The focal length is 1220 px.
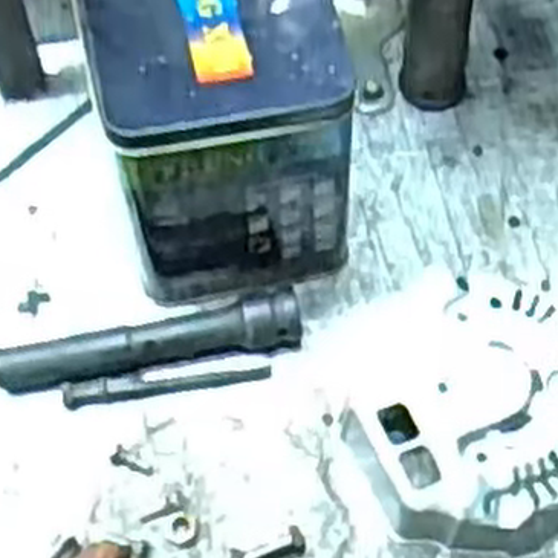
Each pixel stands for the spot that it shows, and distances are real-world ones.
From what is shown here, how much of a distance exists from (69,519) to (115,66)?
18.1 centimetres

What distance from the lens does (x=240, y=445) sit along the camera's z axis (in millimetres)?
508

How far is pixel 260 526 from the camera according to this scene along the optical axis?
490 mm

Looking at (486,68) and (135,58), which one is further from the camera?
(486,68)

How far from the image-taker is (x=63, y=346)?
20.31 inches

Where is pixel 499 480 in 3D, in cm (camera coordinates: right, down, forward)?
(8.5, 7.7, 46.4)

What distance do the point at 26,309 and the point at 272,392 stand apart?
11.6 cm

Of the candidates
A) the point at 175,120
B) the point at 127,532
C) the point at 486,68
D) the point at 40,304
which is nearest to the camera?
the point at 175,120

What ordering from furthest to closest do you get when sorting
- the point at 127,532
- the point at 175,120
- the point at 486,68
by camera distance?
the point at 486,68 > the point at 127,532 > the point at 175,120

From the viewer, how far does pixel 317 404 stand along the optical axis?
514 millimetres

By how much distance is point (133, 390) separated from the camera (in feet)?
1.707

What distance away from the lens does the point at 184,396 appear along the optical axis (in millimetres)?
522

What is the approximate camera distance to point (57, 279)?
0.552 metres

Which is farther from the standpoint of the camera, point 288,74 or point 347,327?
point 347,327

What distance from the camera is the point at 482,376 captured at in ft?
1.579

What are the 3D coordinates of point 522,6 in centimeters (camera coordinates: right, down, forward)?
(12.4, -13.8, 62.4)

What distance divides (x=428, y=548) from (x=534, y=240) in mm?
155

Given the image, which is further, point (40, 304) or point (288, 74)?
point (40, 304)

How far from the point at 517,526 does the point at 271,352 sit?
0.129m

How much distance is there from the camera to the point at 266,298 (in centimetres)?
51.7

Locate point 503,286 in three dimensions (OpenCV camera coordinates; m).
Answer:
(0.095, 0.003, 0.512)

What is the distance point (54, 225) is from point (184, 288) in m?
0.074

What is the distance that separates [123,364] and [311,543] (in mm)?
109
